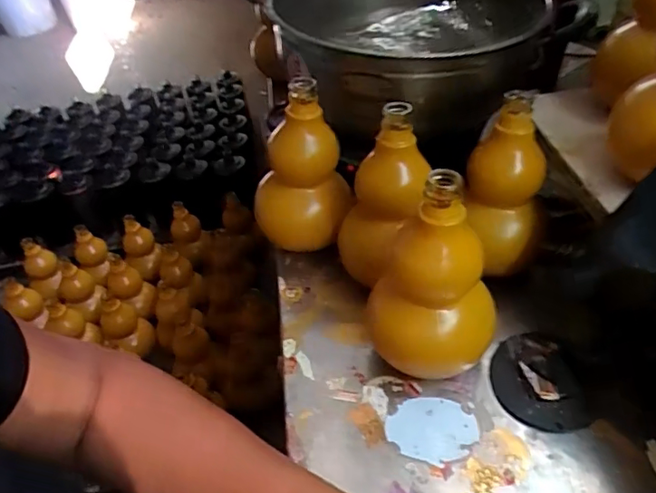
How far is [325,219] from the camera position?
0.586m

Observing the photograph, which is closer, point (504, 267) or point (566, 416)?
point (566, 416)

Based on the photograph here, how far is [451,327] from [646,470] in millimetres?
172

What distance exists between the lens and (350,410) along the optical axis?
450mm

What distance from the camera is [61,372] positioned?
0.330 m

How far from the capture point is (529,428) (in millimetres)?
432

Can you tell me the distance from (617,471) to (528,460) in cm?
6.3

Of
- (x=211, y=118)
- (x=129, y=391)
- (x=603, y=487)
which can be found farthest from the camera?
(x=211, y=118)

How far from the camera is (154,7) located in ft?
8.375

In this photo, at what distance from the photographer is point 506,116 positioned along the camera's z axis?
18.68 inches

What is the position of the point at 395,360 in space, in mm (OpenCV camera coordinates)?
(55, 92, 451)

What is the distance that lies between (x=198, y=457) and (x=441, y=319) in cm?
19.8

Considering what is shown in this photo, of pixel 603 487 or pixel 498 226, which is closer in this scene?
pixel 603 487

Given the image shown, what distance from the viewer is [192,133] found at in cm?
137.4

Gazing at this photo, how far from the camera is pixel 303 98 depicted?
494mm

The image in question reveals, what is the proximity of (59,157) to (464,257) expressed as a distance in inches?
49.88

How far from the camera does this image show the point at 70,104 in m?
1.584

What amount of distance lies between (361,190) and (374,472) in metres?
0.233

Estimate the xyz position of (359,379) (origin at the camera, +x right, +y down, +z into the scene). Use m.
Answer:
(0.026, 0.112, 0.470)

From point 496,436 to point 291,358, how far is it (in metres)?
0.180

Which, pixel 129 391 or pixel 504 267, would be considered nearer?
pixel 129 391

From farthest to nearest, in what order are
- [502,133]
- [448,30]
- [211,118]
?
[211,118] → [448,30] → [502,133]

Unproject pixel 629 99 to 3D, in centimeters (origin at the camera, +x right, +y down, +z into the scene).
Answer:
(22.9, -11.2, 42.3)
